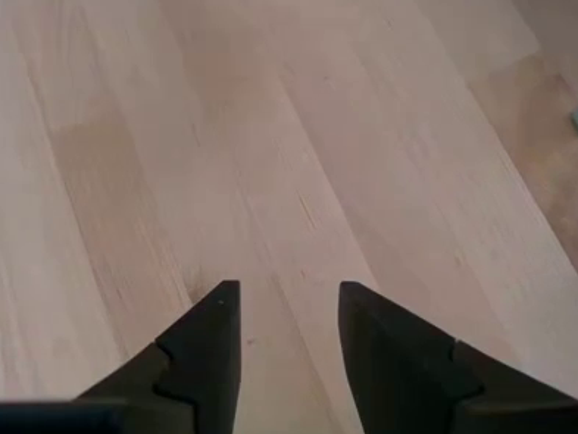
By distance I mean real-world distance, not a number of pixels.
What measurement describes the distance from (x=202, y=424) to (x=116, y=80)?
0.872ft

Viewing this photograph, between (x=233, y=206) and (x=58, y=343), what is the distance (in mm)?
122

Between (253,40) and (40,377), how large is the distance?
22.7 cm

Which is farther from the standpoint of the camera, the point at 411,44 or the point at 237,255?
the point at 411,44

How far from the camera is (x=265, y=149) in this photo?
27.1cm

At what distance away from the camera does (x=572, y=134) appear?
0.267m

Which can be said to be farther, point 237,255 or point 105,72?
point 105,72

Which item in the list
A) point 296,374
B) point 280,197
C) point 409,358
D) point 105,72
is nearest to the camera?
point 409,358

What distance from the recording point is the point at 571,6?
283mm

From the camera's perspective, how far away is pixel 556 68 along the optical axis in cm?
27.5

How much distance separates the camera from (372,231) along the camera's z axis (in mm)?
259

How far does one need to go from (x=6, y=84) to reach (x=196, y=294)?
0.182 metres

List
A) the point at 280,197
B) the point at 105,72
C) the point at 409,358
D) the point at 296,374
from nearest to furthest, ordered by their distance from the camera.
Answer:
the point at 409,358, the point at 296,374, the point at 280,197, the point at 105,72

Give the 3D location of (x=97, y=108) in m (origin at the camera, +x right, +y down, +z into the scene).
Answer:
(-0.116, -0.066, 0.280)

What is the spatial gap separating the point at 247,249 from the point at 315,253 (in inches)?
1.44

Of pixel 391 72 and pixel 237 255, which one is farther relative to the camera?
pixel 391 72

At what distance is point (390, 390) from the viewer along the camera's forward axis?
0.080 m

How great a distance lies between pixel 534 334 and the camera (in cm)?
24.5

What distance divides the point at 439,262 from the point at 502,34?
5.39 inches

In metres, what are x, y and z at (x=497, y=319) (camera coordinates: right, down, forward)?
(0.104, 0.052, 0.247)

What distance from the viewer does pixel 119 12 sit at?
0.294 metres

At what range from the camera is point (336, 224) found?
10.24 inches

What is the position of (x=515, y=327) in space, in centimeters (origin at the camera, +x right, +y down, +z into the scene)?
(11.2, 5.5, 24.6)
